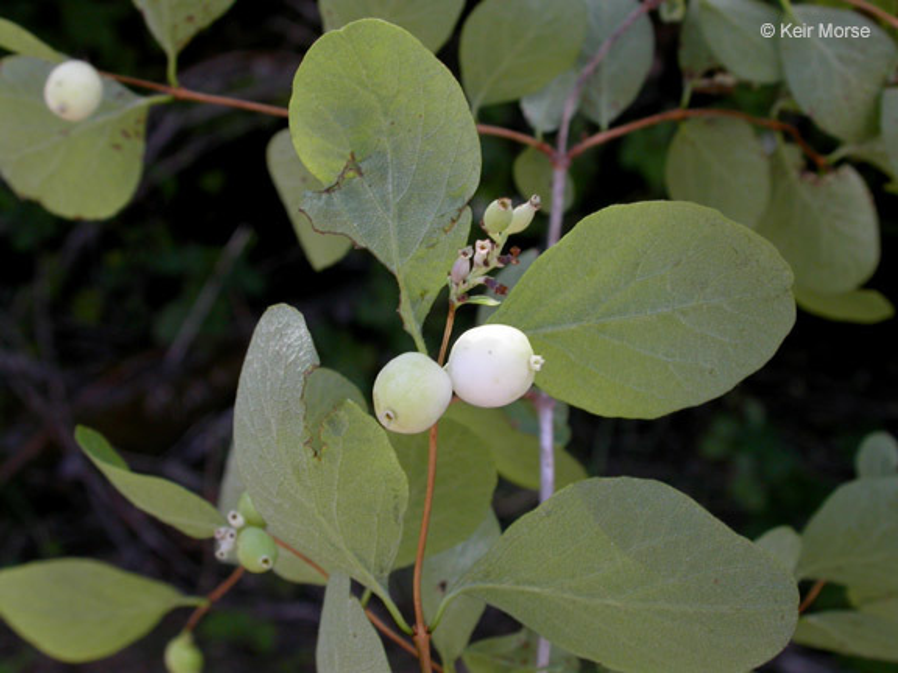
(1) Where along the depth axis is the green leaf seen at column 387, row 153, counting from the camera?
Solution: The estimated depth of the green leaf seen at column 387, row 153 from the camera is 14.9 centimetres.
(2) Length of the straight line joining the green leaf seen at column 387, row 153 and pixel column 261, row 455?
Solution: Going straight from the green leaf seen at column 387, row 153 to pixel column 261, row 455 covers 3.9 centimetres.
(3) In this picture, how far from the camera is the round white fruit seen at column 491, row 365?
Solution: Measured from the camera, the round white fruit seen at column 491, row 365 is 13.9 centimetres away.
